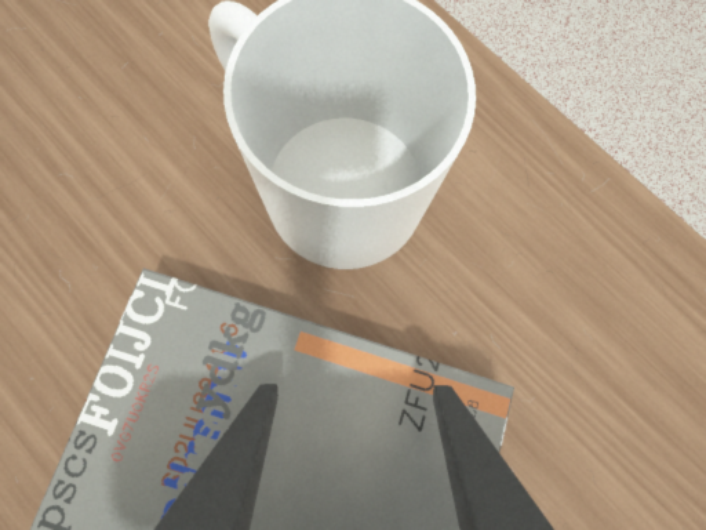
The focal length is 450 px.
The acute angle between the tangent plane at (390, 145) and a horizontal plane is 1°.
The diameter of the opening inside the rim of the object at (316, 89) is 2.6 inches.
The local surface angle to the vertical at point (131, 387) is 90°.
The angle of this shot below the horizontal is 77°.
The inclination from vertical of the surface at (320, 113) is 1°.
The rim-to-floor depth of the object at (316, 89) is 2.8 inches.
